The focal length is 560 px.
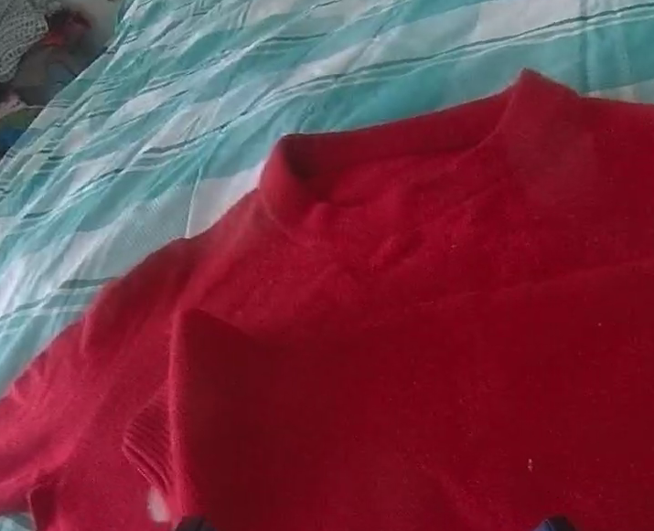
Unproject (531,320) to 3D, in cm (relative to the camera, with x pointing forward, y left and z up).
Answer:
(16.4, -6.2, -1.5)

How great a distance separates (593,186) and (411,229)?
7.2cm

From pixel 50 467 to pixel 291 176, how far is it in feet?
0.659

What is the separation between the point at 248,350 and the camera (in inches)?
8.40

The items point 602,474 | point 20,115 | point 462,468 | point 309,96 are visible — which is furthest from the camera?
point 20,115

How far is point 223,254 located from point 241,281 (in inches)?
1.38

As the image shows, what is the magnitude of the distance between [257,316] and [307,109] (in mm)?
172

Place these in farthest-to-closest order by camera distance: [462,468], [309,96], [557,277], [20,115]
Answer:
[20,115], [309,96], [557,277], [462,468]

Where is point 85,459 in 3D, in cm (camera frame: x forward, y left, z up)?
(24.9, 12.2, -9.0)

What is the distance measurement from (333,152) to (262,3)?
0.609 metres

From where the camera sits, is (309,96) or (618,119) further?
(309,96)

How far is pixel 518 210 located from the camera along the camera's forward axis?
194 millimetres

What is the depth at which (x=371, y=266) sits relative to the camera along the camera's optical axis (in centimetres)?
21.9

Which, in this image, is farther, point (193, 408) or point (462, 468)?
point (193, 408)

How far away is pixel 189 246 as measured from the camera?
1.058 ft

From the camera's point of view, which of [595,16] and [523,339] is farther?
[595,16]

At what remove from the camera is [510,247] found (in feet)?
0.610

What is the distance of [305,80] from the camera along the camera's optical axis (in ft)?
1.333

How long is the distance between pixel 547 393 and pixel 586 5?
0.878 feet

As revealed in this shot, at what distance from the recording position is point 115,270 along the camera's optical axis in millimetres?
358

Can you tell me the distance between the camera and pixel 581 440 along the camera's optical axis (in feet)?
0.434

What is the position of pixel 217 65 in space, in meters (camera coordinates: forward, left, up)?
(0.623, 0.128, 0.237)

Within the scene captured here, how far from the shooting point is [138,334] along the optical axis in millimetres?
290
